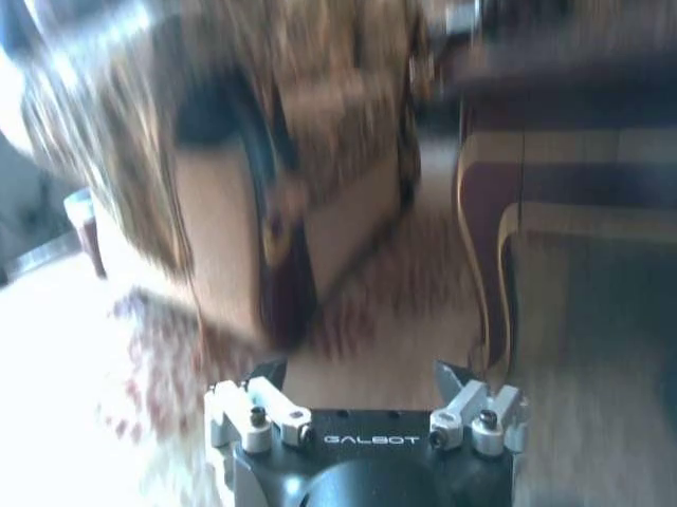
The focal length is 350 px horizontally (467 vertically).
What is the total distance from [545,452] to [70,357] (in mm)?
1259

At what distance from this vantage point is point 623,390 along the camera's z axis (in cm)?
64.8

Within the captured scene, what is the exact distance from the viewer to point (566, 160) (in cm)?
50.7

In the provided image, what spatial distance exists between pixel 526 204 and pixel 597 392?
1.101 feet

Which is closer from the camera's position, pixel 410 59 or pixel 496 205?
pixel 496 205

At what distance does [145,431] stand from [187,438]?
0.119 meters

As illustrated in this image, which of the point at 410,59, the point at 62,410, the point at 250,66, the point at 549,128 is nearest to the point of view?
the point at 549,128

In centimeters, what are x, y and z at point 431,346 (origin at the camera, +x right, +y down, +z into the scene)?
(21.8, 16.3, 82.4)

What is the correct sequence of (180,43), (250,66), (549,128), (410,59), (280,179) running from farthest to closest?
(410,59), (280,179), (250,66), (180,43), (549,128)

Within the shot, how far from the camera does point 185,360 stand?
0.941 metres

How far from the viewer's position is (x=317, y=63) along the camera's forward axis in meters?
1.274

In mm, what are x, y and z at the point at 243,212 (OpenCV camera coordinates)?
(-206, -71, 735)

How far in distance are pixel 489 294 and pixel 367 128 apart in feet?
1.763

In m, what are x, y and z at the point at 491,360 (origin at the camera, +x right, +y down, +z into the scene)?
(0.326, 0.168, 0.736)

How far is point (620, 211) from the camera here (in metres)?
0.517

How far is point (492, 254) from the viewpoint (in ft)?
2.074

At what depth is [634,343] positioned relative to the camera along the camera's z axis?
2.391 feet

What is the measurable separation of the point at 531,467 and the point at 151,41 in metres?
0.827

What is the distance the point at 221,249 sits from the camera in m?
0.797

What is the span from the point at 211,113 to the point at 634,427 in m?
0.875

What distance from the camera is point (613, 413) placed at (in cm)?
61.7

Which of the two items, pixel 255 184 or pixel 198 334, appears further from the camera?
pixel 198 334

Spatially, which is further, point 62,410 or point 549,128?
point 62,410
